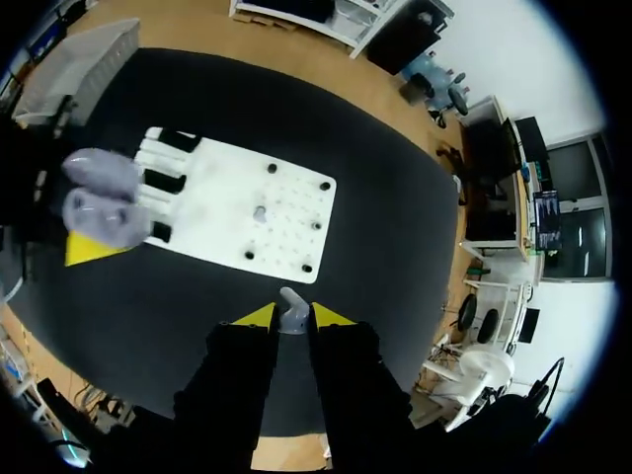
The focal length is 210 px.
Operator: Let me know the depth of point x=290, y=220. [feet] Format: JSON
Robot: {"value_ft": 0.9}
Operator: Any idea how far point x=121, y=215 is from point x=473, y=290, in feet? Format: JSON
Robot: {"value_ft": 8.8}
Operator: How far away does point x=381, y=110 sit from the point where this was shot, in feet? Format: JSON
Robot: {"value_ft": 4.5}
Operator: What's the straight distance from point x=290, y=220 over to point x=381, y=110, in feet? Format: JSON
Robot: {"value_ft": 5.2}
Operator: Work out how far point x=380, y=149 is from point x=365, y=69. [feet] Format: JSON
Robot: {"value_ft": 5.5}
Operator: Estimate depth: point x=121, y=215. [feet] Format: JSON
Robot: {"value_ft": 0.2}
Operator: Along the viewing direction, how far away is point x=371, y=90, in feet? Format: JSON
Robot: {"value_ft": 4.5}
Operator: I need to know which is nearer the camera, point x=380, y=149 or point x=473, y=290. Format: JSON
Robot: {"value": "point x=380, y=149"}
